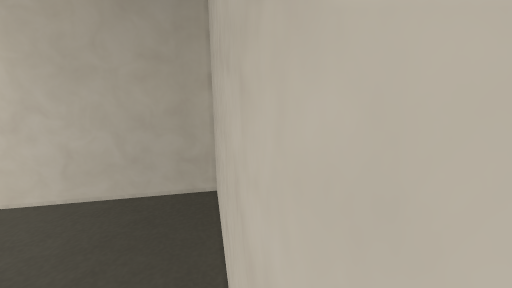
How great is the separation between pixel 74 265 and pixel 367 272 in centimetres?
287.0

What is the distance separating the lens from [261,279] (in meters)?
0.594

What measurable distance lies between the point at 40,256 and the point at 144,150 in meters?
1.483

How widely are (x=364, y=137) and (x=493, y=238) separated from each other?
0.089m

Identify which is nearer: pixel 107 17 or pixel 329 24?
pixel 329 24

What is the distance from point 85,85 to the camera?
3090mm

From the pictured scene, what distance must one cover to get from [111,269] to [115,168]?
150.2 cm

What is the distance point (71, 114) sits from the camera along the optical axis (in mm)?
3141

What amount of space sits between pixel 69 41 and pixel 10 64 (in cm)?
67.9

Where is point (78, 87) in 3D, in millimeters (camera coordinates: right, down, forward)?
(-2096, -667, 3082)

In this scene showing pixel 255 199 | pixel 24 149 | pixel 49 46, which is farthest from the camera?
pixel 24 149

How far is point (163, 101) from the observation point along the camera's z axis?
330.4cm

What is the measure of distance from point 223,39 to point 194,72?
216.3 centimetres

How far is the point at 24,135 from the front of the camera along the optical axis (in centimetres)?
310.2

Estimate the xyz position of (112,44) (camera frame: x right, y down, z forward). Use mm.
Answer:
(-1669, -1157, 3036)

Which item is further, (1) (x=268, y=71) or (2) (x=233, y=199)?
(2) (x=233, y=199)

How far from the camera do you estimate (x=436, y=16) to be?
0.118 m

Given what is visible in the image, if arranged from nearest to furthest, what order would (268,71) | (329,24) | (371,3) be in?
1. (371,3)
2. (329,24)
3. (268,71)

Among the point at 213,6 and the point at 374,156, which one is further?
the point at 213,6

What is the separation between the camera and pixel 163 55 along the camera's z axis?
3.169 m

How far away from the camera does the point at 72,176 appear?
3.325 metres

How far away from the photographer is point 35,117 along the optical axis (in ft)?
10.091

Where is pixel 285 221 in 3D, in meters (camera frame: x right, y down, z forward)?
(0.043, 0.112, 0.376)
